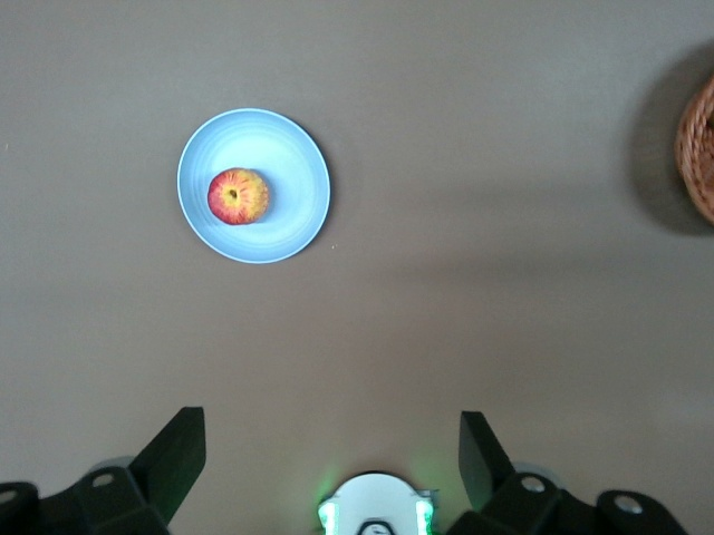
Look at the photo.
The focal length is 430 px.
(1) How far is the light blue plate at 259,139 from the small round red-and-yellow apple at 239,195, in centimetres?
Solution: approx. 8.9 centimetres
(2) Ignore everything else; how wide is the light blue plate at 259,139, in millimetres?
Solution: approx. 201 millimetres
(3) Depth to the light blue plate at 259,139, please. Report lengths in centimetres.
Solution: approx. 56.1 centimetres
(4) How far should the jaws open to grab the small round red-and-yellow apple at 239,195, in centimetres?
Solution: approx. 7.4 centimetres
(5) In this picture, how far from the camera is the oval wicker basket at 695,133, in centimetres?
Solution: approx. 48.9 centimetres
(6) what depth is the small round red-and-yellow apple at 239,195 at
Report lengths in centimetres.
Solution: approx. 52.3 centimetres
